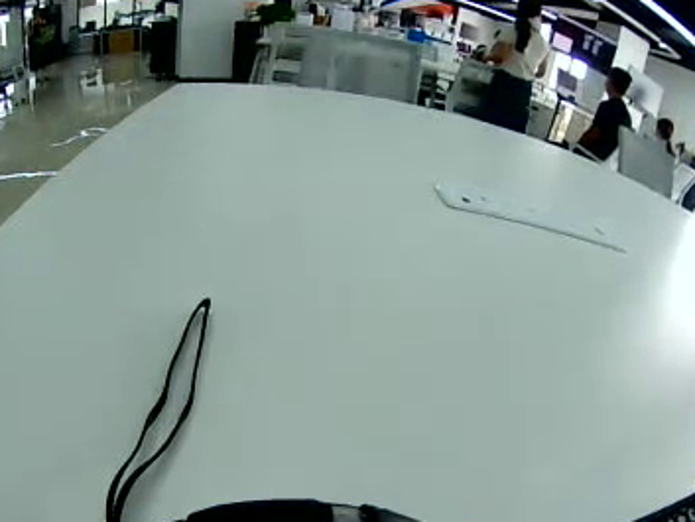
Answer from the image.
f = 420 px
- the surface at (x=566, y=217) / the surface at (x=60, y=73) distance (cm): 623
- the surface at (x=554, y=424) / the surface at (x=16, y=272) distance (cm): 40
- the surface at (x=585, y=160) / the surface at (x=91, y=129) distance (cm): 350
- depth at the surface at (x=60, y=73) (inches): 169
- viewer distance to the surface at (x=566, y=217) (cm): 54
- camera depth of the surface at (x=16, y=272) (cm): 25
